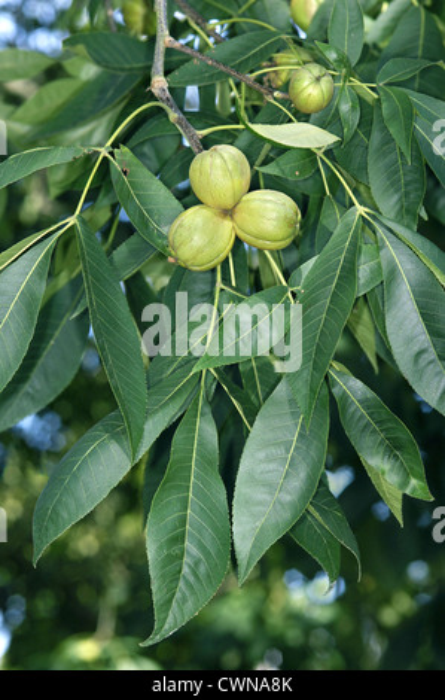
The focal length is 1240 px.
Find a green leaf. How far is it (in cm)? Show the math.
Position in the image: (189, 526)
Edges: (174, 630), (201, 389)
Span in pixels = √((201 - 174)² + (630 - 389)²) = 243 px
Physical span ≈ 13.3 cm
Distance from the camera = focal length × physical span / span in pixels = 1240 × 13.3 / 243 = 67.9 cm
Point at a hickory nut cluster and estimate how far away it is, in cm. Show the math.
Position in the image: (229, 212)
Edges: (168, 237), (282, 192)
Span in pixels = √((282 - 168)² + (237 - 192)²) = 123 px
Physical span ≈ 7.0 cm
Distance from the camera = focal length × physical span / span in pixels = 1240 × 7.0 / 123 = 70.6 cm
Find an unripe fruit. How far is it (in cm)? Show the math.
Position in the image: (267, 219)
Edges: (232, 215), (298, 224)
Span in pixels = √((298 - 232)² + (224 - 215)²) = 67 px
Physical span ≈ 3.8 cm
Distance from the camera = focal length × physical span / span in pixels = 1240 × 3.8 / 67 = 70.3 cm
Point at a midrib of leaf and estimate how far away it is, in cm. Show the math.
Position in the image: (189, 507)
Edges: (162, 626), (204, 373)
Span in pixels = √((204 - 162)² + (626 - 373)²) = 256 px
Physical span ≈ 14.3 cm
Distance from the camera = focal length × physical span / span in pixels = 1240 × 14.3 / 256 = 69.3 cm
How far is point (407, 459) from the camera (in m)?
0.69
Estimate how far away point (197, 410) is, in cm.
72.6
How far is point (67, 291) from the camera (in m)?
0.97
